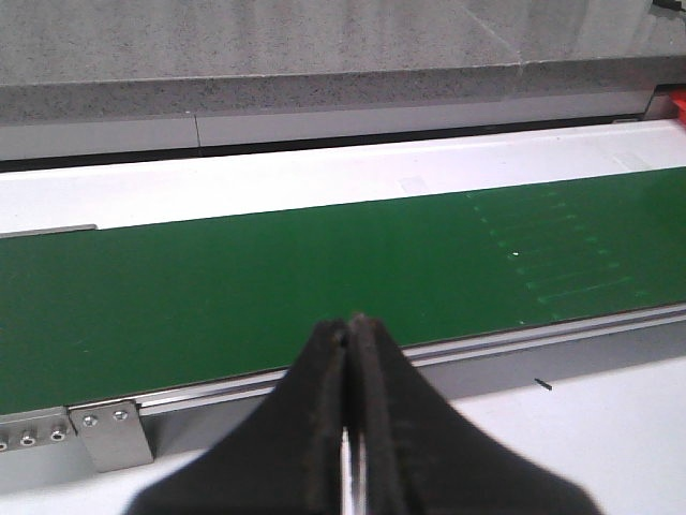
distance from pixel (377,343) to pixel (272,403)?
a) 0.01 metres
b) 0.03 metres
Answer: b
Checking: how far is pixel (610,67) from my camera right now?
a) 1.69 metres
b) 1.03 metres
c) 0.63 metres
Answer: c
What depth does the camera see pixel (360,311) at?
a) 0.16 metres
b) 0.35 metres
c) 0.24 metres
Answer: b
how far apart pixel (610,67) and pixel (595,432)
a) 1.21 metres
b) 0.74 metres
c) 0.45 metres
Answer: c
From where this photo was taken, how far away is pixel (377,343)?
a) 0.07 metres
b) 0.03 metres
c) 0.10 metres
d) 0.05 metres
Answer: c
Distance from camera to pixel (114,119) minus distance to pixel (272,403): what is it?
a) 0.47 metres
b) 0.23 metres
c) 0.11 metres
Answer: a
